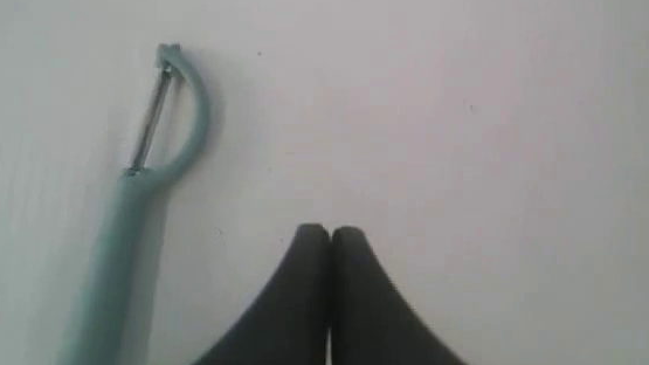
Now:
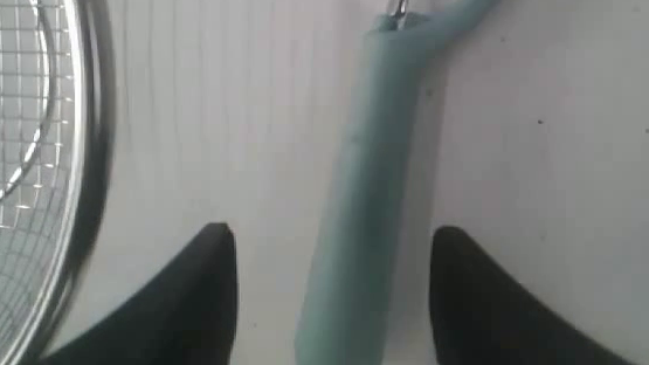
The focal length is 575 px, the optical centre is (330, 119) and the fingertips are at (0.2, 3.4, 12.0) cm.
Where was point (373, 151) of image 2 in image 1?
[115, 246]
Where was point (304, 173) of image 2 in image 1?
[70, 262]
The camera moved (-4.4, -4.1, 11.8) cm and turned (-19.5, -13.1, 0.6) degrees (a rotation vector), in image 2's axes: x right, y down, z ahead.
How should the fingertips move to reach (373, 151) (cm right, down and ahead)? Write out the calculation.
Same point in image 1: (115, 246)
Lens distortion: small
Without the rotation = (115, 246) rotated by (19.5, 13.1, -0.6) degrees = (259, 47)
Disparity in x = 259 - 373 = -114 px
Pixels from centre = 259 - 330 = -71 px
Depth = (focal length × move right - pixels from centre × move ahead) / disparity = (575 × (-4.4) - (-71) × 11.8) / (-114) = (-2530 - (-837.8)) / (-114) = -1692.2 / (-114) = 14.8 cm
Right of the camera = (x - centre x) × depth / focal length = (373 - 330) × 14.8 / 575 = 1.1 cm
Down from the camera = (y - centre y) × depth / focal length = (151 - 119) × 14.8 / 575 = 0.8 cm
From the fingertips = (right, down, depth) - fingertips = (1.1, 0.8, 14.8) - (0.2, 3.4, 12.0) = (0.9, -2.6, 2.8) cm
Between the fingers? no
